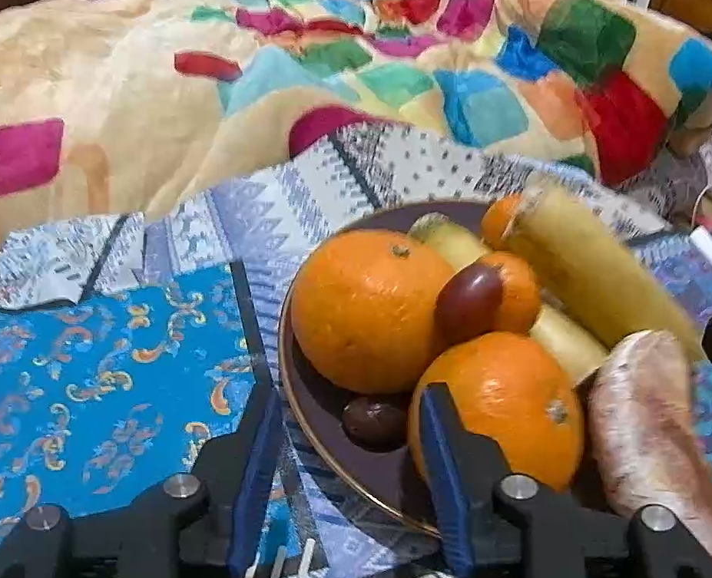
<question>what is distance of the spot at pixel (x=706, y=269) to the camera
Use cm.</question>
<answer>27.4 cm.</answer>
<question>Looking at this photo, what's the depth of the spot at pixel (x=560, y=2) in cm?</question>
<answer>59.9 cm.</answer>
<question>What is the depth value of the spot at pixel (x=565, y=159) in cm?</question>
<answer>51.1 cm.</answer>
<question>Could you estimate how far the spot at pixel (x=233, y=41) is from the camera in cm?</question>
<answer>59.3 cm.</answer>
